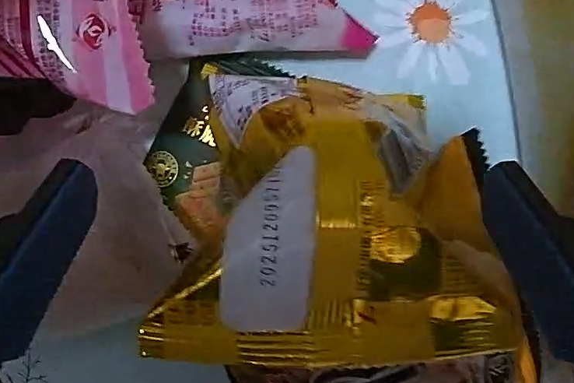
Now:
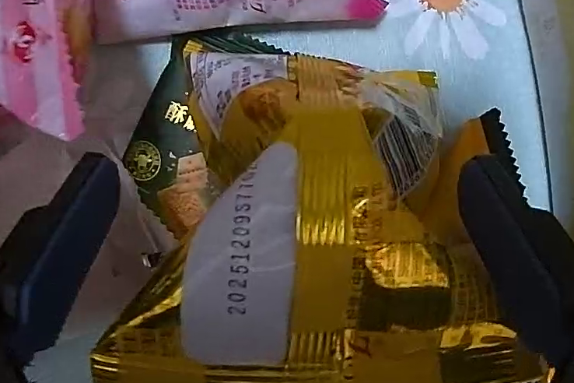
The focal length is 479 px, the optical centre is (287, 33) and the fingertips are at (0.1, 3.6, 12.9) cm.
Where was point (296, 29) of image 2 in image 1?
[298, 57]
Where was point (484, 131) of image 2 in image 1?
[465, 147]
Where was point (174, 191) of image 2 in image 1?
[189, 196]
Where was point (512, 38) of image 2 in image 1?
[492, 67]
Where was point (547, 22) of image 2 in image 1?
[522, 53]
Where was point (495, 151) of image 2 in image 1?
[483, 165]
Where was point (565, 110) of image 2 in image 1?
[536, 132]
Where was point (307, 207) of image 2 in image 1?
[323, 198]
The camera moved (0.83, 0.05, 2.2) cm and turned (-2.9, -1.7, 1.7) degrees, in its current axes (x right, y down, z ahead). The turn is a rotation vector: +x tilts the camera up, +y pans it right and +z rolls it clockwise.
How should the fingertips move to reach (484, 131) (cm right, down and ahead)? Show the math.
Match in image 1: (465, 147)
Lens distortion: too large to triangulate
Estimated depth ≈ 14.1 cm
Right of the camera ≈ 6.3 cm
Down from the camera ≈ 3.1 cm
Offset = (right, down, depth) − fingertips = (6.3, 3.1, 14.1) − (0.1, 3.6, 12.9) = (6.2, -0.5, 1.2) cm
Is that point where the fingertips would close? no
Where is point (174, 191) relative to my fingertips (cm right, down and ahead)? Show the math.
Match in image 1: (189, 196)
Lens distortion: small
With the camera's turn undone = (189, 196) rotated by (2.9, 1.7, -1.7) degrees = (210, 171)
Parallax in x = 210 − 174 = 36 px
Pixels from centre = 210 − 287 = -77 px
Depth = (focal length × move right − pixels from centre × move ahead) ÷ parallax = (479 × 0.83 − (-77) × 2.2) ÷ 36 = (397.57 − (-169.4)) ÷ 36 = 566.97 ÷ 36 = 15.7 cm
Right of the camera ≈ -4.0 cm
Down from the camera ≈ 5.5 cm
Offset = (right, down, depth) − fingertips = (-4.0, 5.5, 15.7) − (0.1, 3.6, 12.9) = (-4.1, 1.9, 2.8) cm
Is that point where the fingertips would close? no
